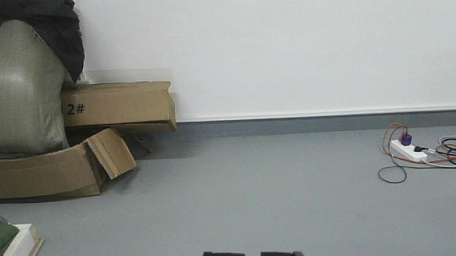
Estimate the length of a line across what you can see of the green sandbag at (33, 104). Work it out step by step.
Physical size: about 54.7 cm
Edge pixels: (33, 30), (33, 153)
Apparent size = 153 - 30 = 123 px
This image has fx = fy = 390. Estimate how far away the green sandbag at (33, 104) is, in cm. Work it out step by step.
Depth = focal length * physical size / apparent size = 390 * 54.7 / 123 = 173.4 cm
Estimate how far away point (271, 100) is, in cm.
222.0
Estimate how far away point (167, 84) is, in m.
2.008
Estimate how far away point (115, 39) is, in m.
1.980
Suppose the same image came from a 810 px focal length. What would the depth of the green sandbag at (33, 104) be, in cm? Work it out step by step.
Depth = focal length * physical size / apparent size = 810 * 54.7 / 123 = 360.2 cm
